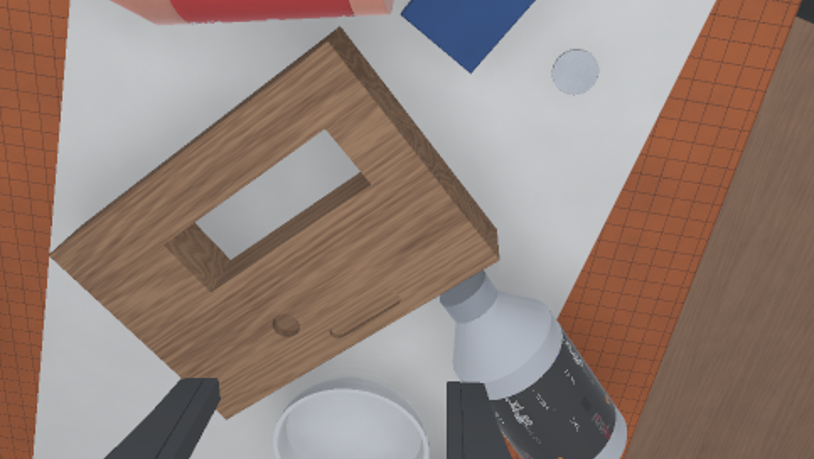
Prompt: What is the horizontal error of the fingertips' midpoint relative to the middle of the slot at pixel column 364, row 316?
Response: 5.9 inches

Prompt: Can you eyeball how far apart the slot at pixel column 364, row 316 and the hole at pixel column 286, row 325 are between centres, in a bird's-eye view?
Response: 1.8 inches

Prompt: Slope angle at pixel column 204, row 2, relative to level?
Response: 36 deg

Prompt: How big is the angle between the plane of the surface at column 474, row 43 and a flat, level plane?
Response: 0 deg

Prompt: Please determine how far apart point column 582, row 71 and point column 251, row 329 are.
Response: 9.3 inches

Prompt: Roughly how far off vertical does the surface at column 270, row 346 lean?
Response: 90 deg

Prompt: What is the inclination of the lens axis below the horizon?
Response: 61 deg

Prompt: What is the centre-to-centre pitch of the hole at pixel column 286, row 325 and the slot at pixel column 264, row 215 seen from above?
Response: 2.8 inches

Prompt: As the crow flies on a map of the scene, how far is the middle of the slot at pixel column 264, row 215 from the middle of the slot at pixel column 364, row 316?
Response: 3.2 inches

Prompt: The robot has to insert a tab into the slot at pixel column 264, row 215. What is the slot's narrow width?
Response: 1.5 inches

